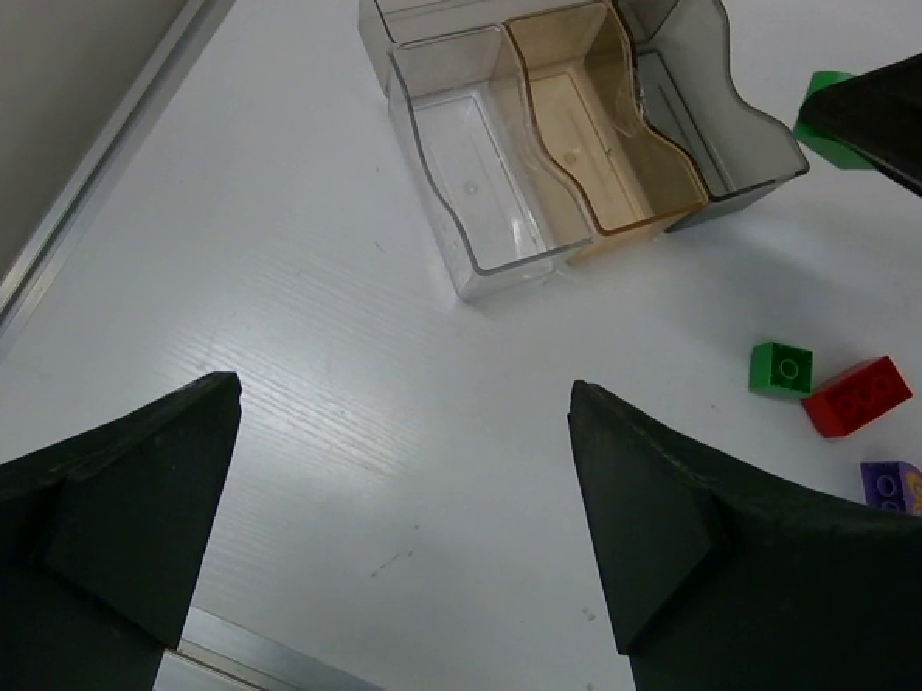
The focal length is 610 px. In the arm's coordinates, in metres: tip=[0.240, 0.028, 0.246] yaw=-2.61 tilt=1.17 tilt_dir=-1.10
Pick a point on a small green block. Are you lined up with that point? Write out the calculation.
Small green block: at (778, 365)
Where the gripper would land if lowered vertically: (360, 458)
Gap right in the picture: about 0.275 m
Gap up in the picture: about 0.065 m
Picture right, in the arm's axes = (cos(yaw), sin(yaw)) = (cos(-2.61), sin(-2.61)) = (-0.862, -0.507)
Picture up, in the arm's axes = (-sin(yaw), cos(yaw)) = (0.507, -0.862)
Move = gap right * picture right + gap up * picture up = 0.275 * (-0.862, -0.507) + 0.065 * (0.507, -0.862) = (-0.204, -0.195) m
Target = tip + move = (0.240, 0.028) + (-0.204, -0.195) = (0.036, -0.167) m
Distance to move = sqrt((-0.204)^2 + (-0.195)^2) = 0.282 m
Lined up (within 0.02 m)? 0.282 >= 0.02, so no
